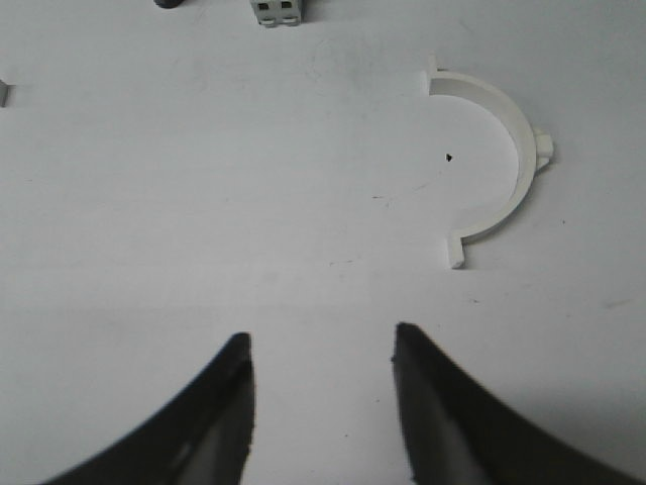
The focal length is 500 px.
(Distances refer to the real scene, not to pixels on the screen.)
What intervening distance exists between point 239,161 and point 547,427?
0.871 ft

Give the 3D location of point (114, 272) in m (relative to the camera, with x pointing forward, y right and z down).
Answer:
(0.355, -0.146, 0.029)

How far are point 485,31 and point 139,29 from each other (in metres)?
0.275

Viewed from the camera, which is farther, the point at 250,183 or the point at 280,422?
the point at 250,183

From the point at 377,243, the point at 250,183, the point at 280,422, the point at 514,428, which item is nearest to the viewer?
the point at 514,428

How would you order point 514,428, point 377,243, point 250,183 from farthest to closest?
point 250,183 > point 377,243 > point 514,428

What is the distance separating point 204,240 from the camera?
0.354 m

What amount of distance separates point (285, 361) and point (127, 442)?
25.7cm

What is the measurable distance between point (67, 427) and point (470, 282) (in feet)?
0.916

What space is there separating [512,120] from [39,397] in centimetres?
36.8

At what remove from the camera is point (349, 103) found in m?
0.371

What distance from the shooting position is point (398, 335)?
11.4 centimetres

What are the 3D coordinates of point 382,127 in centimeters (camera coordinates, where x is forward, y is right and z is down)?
(36.2, 4.5, -7.5)

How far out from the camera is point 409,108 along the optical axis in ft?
1.194

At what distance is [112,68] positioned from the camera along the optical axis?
40.6 cm

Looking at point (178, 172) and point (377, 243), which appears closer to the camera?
point (377, 243)

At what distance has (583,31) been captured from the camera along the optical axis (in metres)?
0.365

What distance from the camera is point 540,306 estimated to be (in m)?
0.313

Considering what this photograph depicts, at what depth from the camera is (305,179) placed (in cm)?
35.8

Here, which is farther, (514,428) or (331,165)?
(331,165)

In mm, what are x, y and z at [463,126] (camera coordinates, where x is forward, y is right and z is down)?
(354, 102, -74)

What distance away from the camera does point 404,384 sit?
106 mm

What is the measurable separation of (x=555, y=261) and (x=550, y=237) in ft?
0.051
